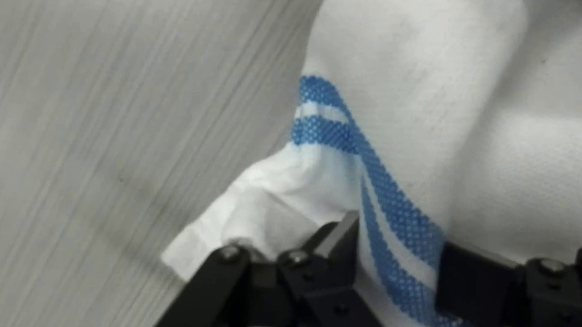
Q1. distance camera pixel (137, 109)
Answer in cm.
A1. 17.2

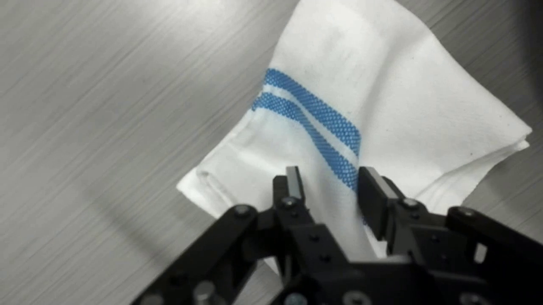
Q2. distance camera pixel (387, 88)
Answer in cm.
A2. 17.8

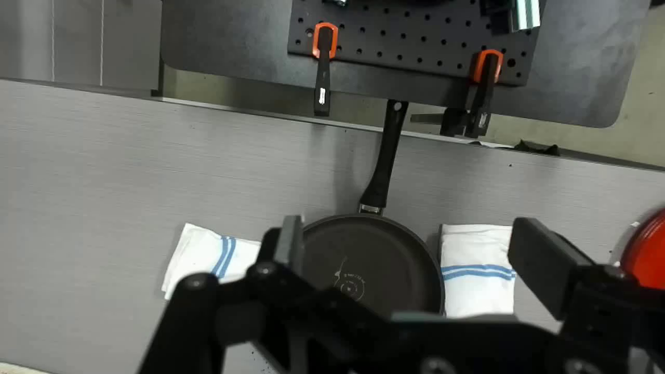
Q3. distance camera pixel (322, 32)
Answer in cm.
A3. 47.5

